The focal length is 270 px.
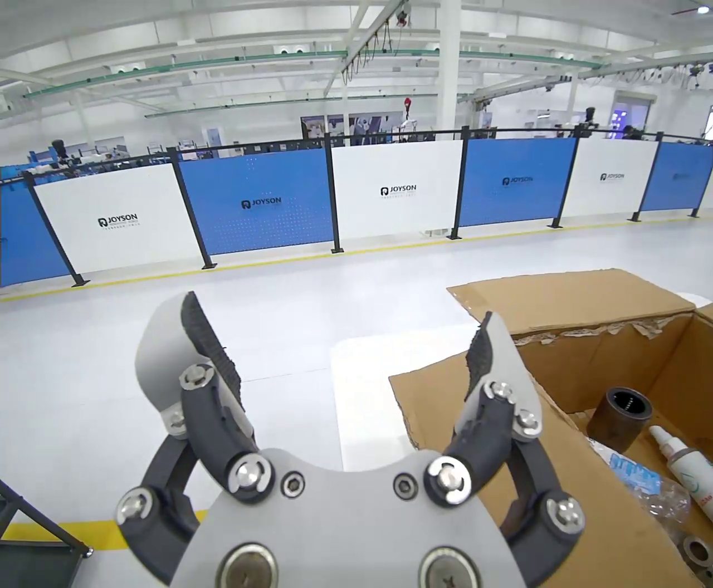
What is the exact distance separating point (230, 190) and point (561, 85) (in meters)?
11.560

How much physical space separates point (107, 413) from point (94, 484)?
39.2cm

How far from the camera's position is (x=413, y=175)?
2.734 meters

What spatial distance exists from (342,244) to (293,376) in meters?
1.918

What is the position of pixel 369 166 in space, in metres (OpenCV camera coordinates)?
(0.227, -1.331, 2.627)

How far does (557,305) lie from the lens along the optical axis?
33.2 centimetres

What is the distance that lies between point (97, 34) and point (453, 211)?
9926 mm

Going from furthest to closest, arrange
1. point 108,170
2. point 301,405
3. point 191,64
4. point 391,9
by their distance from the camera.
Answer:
1. point 191,64
2. point 391,9
3. point 108,170
4. point 301,405

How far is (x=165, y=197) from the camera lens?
2476 millimetres

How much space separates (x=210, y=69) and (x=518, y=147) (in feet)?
27.417

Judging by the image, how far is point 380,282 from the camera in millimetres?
2246

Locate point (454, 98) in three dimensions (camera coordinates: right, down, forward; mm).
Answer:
(1150, -2139, 2718)

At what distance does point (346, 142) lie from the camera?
2626 mm

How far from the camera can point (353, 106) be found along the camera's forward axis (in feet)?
27.100

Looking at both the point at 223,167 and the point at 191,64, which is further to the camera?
the point at 191,64

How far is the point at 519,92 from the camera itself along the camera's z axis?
813.9cm

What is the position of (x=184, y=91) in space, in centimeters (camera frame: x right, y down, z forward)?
(-474.5, -611.0, 735.3)

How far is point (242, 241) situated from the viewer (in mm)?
2757

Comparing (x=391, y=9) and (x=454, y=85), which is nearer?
(x=454, y=85)

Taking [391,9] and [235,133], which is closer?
[391,9]

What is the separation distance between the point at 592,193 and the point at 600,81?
9063 millimetres

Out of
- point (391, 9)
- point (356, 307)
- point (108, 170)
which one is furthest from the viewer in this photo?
point (391, 9)

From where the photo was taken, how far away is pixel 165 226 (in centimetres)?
258.5
